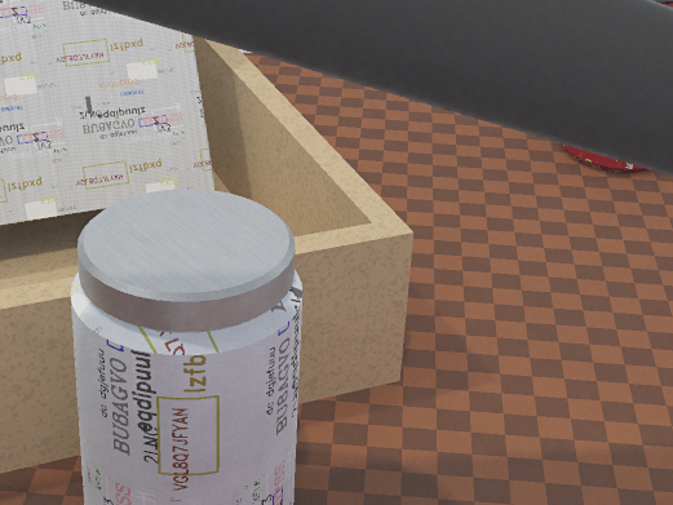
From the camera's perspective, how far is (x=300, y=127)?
2.011 ft

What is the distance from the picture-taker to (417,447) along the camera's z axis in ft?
1.75

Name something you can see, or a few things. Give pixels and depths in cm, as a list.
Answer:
- jar [187,379]: 41.3 cm

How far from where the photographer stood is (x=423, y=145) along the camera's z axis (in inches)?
30.44

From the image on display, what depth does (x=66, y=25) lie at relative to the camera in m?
0.62

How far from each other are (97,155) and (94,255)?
215 mm

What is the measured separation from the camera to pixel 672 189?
74.1 centimetres

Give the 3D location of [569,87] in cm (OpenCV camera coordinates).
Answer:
(5.5, -3.9, 31.0)

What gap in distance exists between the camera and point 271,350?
0.42 m

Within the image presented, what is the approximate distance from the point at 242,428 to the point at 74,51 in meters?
0.26

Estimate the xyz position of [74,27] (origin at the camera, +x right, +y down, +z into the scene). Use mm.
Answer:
(-124, -106, 619)

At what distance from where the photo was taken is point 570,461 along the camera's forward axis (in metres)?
0.53

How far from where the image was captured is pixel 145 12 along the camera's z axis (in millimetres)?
277
